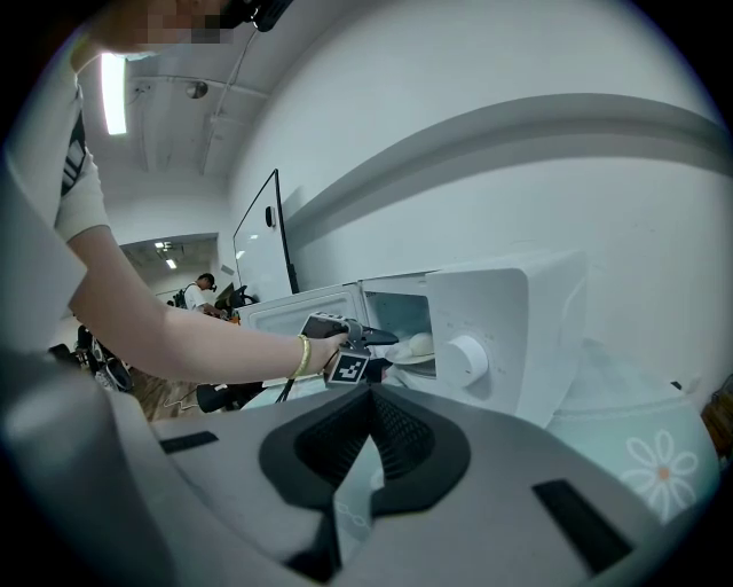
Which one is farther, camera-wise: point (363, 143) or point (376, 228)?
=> Probably point (376, 228).
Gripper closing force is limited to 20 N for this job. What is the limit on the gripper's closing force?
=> The gripper's closing force is limited to 20 N.
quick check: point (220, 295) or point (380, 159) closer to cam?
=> Point (380, 159) is in front.
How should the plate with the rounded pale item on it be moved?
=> Keep it level and move slowly.
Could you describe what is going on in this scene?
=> A person wearing a yellowish bracelet is reaching with a hand-held device toward an open white appliance that looks like a microwave. It stands on a pale green cloth with a flower pattern, against a white wall. Farther back, another person in a dark cap stands in the room near some equipment.
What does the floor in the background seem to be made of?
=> Wood or wood-look planks.
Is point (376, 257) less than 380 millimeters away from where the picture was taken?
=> no
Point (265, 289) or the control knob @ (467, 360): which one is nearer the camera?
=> It looks like the control knob @ (467, 360) is nearer.
